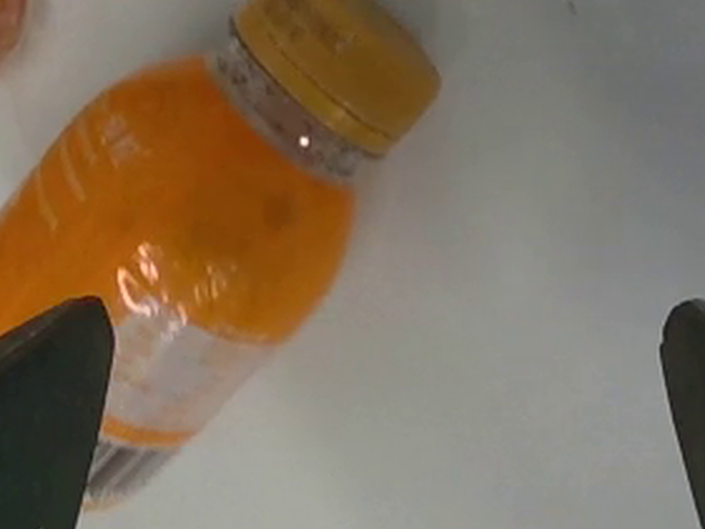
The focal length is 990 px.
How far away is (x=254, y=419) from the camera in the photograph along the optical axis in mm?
257

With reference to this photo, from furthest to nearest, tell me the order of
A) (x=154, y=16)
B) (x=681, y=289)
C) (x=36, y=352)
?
1. (x=154, y=16)
2. (x=681, y=289)
3. (x=36, y=352)

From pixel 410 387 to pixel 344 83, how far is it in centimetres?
8.6

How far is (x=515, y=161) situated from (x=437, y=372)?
0.054 meters

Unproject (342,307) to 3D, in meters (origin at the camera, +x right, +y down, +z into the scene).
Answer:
(-0.002, 0.010, 0.233)

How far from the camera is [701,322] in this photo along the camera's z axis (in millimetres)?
134

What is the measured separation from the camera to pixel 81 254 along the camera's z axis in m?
0.178

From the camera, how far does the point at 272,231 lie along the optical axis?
18.0 cm

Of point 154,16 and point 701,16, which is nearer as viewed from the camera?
point 701,16

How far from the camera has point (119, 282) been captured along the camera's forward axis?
17.6 centimetres

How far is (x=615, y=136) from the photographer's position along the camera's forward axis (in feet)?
0.626

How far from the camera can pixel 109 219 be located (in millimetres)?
176

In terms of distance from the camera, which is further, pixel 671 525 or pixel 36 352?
pixel 671 525

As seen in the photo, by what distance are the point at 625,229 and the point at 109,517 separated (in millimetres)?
180

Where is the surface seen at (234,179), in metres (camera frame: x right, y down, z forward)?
(-0.021, -0.015, 0.176)

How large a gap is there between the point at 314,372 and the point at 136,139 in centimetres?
8.8

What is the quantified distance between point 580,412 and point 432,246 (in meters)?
0.048

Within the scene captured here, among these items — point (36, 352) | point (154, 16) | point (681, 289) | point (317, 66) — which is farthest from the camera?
point (154, 16)

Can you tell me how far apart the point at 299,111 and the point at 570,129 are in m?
0.056

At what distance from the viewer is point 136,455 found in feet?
0.652

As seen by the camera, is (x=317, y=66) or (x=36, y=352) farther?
(x=317, y=66)

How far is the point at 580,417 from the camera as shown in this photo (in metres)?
0.215

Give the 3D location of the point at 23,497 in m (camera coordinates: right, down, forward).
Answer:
(-0.039, 0.027, 0.119)
